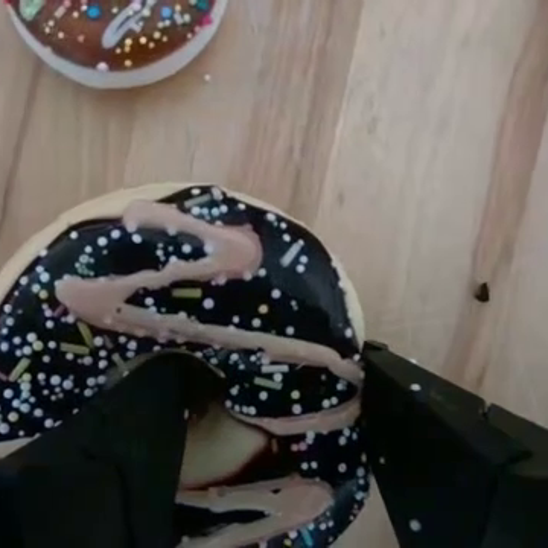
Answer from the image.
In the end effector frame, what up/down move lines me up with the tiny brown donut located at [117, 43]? 2.6 in up
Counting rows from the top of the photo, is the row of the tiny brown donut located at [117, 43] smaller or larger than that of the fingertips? smaller
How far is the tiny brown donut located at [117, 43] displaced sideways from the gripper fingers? 1.2 in left
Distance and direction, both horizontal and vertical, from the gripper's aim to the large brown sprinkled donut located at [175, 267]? 0.7 in left and 1.1 in up
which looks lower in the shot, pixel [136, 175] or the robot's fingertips the robot's fingertips
